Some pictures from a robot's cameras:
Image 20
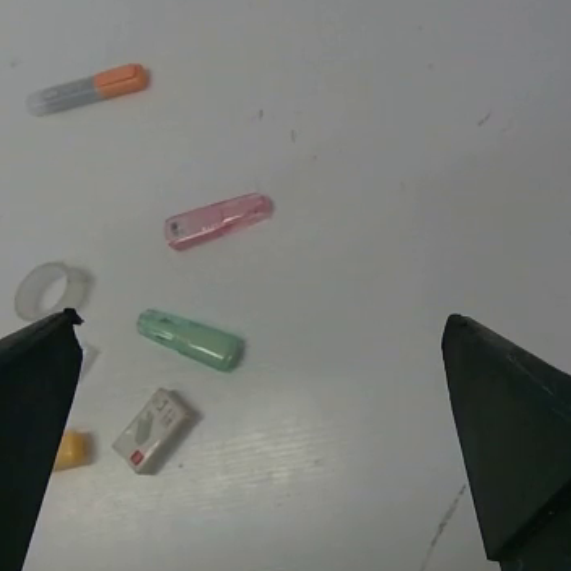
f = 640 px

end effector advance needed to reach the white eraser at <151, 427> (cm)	11.1
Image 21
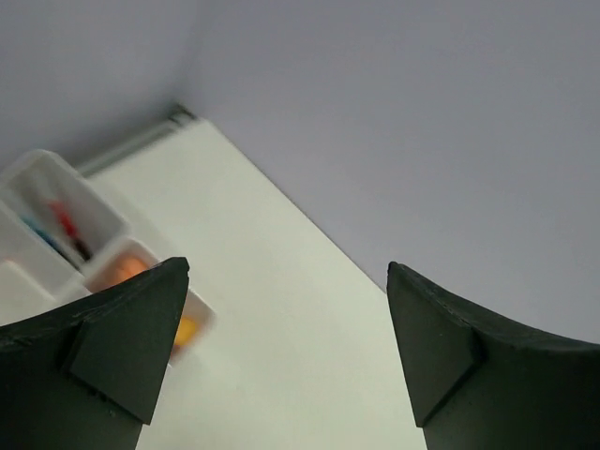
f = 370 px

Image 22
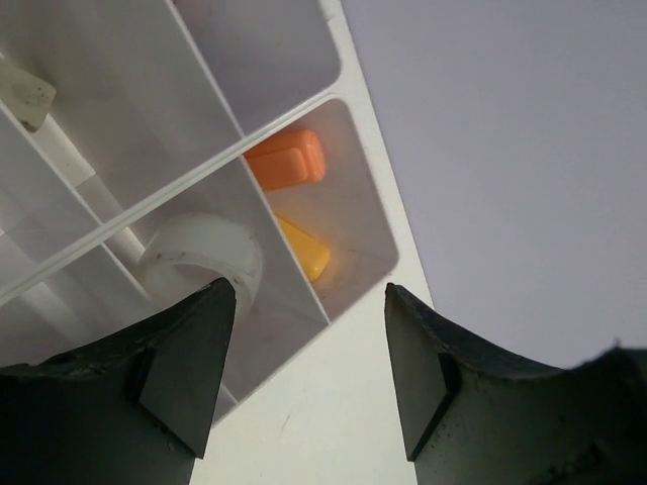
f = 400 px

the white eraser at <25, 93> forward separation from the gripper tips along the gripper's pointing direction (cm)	6.6
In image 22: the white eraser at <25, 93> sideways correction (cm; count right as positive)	-11.6
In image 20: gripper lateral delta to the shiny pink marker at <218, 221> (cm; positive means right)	-4.6
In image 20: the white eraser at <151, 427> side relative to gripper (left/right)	left
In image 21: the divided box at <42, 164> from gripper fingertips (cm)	24.9
